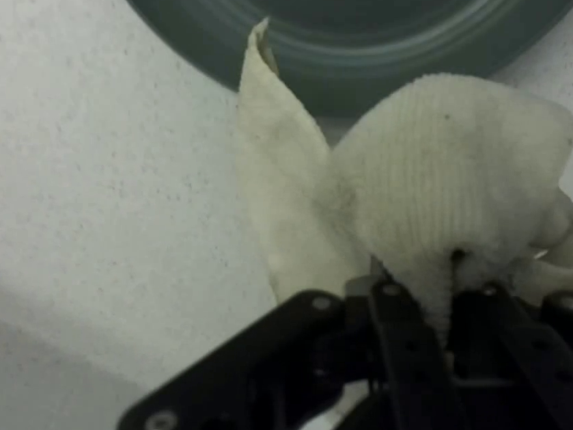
1. Need to know if the spot at (330, 42) is further from the camera than the spot at (263, 204). (Y/N)
Y.
2. So is the spot at (422, 292) further from the camera than 30 centimeters, would you say? (Y/N)
N.
3. depth from camera for the spot at (32, 211)
Roughly is fine.
37 centimeters.
4. How far from the camera would you say the spot at (373, 3) is? Roughly is fine.
26 centimeters.
5. How far away from the viewer does the spot at (244, 417) sit? Roughly is fine.
9 centimeters.
